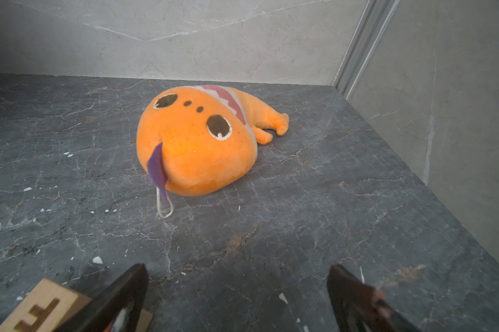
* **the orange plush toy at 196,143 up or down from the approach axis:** up
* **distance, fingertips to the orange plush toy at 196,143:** 3.6 inches
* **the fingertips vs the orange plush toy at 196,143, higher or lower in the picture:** lower
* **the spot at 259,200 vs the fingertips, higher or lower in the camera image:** higher
